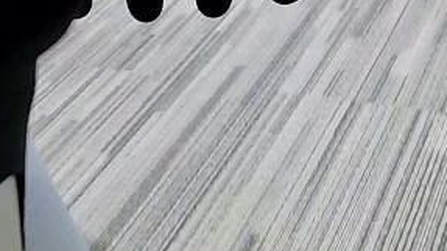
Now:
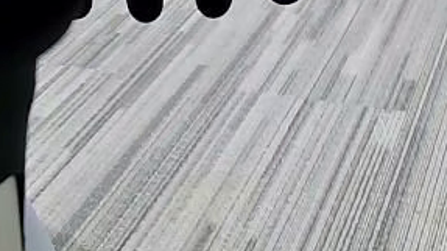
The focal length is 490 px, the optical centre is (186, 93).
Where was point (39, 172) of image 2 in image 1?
[76, 177]
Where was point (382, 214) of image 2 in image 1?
[442, 227]
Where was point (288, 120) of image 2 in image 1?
[334, 124]
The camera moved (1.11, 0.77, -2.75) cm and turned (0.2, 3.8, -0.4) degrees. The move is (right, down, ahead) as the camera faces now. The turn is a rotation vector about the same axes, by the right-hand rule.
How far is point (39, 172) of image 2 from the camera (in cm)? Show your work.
Match in image 1: (76, 177)
Lens distortion: small
With the camera's turn undone = (76, 177) rotated by (-0.2, -3.8, 0.4) degrees = (41, 179)
Disparity in y = 179 - 172 = 7 px, too small to triangulate
Depth by eye ≈ 86.9 cm
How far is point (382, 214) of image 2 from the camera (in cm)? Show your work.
Match in image 1: (442, 227)
Lens distortion: small
With the camera's turn undone = (442, 227) rotated by (-0.2, -3.8, 0.4) degrees = (401, 226)
Disparity in x = 401 - 382 = 19 px
Pixels from centre = 401 - 186 = 215 px
Depth = (focal length * move right - pixels from centre * move ahead) / disparity = (490 * 1.11 - 215 * (-2.75)) / 19 = (543.9 - (-591.25)) / 19 = 1135.15 / 19 = 59.7 cm
